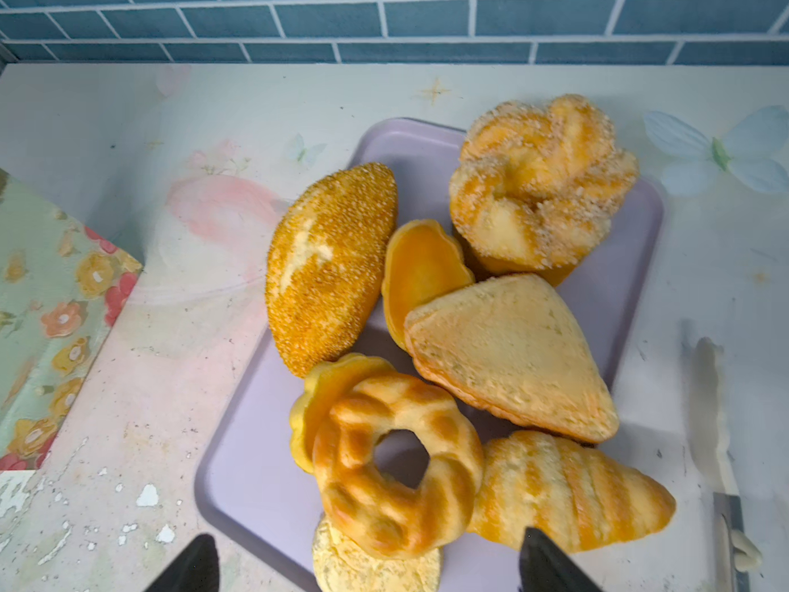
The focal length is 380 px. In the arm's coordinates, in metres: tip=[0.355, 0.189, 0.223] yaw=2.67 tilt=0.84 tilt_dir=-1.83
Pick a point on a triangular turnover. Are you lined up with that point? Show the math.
Triangular turnover: pixel (509, 353)
Going straight down, the gripper lands at: (411, 513)
Offset right in the image ≈ 0.067 m
Offset up in the image ≈ 0.090 m
Image right, in the arm's axes = (cos(yaw), sin(yaw)) = (cos(2.67), sin(2.67)) = (-0.891, 0.454)
Image up, in the arm's axes = (-sin(yaw), cos(yaw)) = (-0.454, -0.891)
Move = offset right × image right + offset up × image up = 0.067 × (-0.891, 0.454) + 0.090 × (-0.454, -0.891) = (-0.101, -0.050) m
Target = tip + move = (0.355, 0.189) + (-0.101, -0.050) = (0.254, 0.139) m
Length of the move = √((-0.101)² + (-0.050)²) = 0.113 m
Lined up (within 0.02 m)? 0.113 ≥ 0.02, so no
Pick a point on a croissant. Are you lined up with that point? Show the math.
Croissant: pixel (569, 493)
Going straight down, the gripper lands at: (411, 513)
Offset right in the image ≈ 0.089 m
Offset up in the image ≈ 0.010 m
Image right, in the arm's axes = (cos(yaw), sin(yaw)) = (cos(2.67), sin(2.67)) = (-0.891, 0.454)
Image up, in the arm's axes = (-sin(yaw), cos(yaw)) = (-0.454, -0.891)
Move = offset right × image right + offset up × image up = 0.089 × (-0.891, 0.454) + 0.010 × (-0.454, -0.891) = (-0.084, 0.031) m
Target = tip + move = (0.355, 0.189) + (-0.084, 0.031) = (0.271, 0.220) m
Length of the move = √((-0.084)² + 0.031²) = 0.090 m
Lined up (within 0.02 m)? 0.090 ≥ 0.02, so no
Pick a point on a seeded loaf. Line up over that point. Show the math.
Seeded loaf: pixel (326, 263)
Going straight down, the gripper lands at: (411, 513)
Offset right in the image ≈ -0.054 m
Offset up in the image ≈ 0.155 m
Image right, in the arm's axes = (cos(yaw), sin(yaw)) = (cos(2.67), sin(2.67)) = (-0.891, 0.454)
Image up, in the arm's axes = (-sin(yaw), cos(yaw)) = (-0.454, -0.891)
Move = offset right × image right + offset up × image up = -0.054 × (-0.891, 0.454) + 0.155 × (-0.454, -0.891) = (-0.022, -0.163) m
Target = tip + move = (0.355, 0.189) + (-0.022, -0.163) = (0.333, 0.026) m
Length of the move = √((-0.022)² + (-0.163)²) = 0.164 m
Lined up before the move (within 0.02 m)? 0.164 ≥ 0.02, so no
